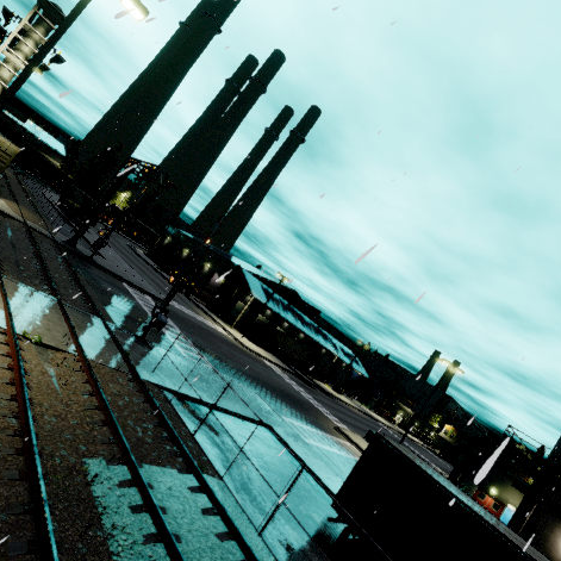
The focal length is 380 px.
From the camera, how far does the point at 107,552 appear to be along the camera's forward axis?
21.0ft

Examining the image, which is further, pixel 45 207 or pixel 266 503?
pixel 45 207

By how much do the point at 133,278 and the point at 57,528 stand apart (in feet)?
112

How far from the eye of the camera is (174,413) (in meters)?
13.6

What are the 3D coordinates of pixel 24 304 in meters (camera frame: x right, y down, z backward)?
(-9.21, 0.93, -14.20)

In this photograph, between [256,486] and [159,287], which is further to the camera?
[159,287]

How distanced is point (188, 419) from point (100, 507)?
22.4 ft

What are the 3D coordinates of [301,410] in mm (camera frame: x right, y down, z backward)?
(1827, 10795, -30885)

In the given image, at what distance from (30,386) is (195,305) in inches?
1755

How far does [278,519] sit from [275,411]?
447 inches

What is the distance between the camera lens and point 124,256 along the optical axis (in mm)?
54062

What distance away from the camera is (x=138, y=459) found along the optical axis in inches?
368

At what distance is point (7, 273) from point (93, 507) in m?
13.4

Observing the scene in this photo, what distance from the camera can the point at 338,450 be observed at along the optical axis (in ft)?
83.8

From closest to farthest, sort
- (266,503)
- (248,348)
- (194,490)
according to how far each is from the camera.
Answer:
(194,490) → (266,503) → (248,348)

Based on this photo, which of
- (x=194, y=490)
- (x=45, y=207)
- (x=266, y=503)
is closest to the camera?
(x=194, y=490)

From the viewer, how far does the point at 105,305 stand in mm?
22508

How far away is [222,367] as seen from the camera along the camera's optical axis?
88.1 ft

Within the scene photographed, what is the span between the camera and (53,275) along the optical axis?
20902mm

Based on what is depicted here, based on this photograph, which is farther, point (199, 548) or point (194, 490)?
point (194, 490)

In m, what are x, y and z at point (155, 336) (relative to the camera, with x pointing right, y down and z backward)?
(-7.44, 3.46, -23.12)

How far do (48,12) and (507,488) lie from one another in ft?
166

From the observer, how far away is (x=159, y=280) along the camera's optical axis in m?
53.9
